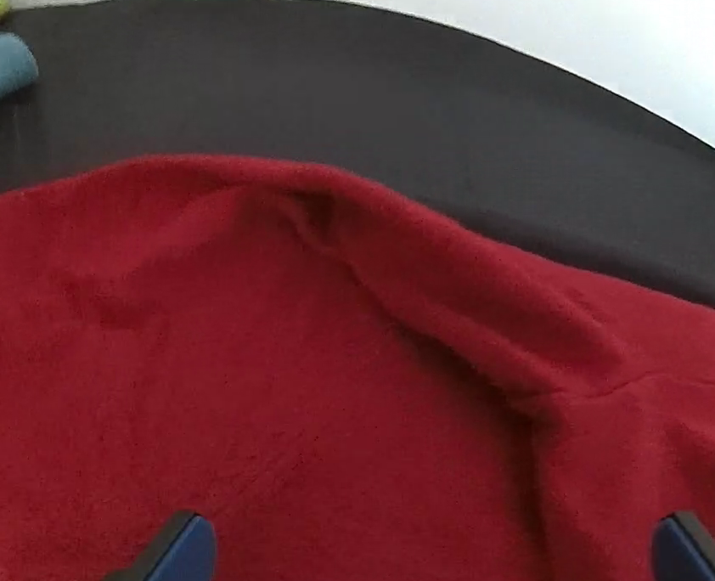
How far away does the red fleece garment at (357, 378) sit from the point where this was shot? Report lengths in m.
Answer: 0.166
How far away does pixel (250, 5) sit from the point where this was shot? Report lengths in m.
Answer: 0.379
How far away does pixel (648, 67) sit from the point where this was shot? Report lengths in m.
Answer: 0.416
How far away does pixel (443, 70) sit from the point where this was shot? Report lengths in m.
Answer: 0.357
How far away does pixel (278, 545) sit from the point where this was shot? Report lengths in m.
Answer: 0.125
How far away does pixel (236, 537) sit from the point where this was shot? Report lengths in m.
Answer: 0.124
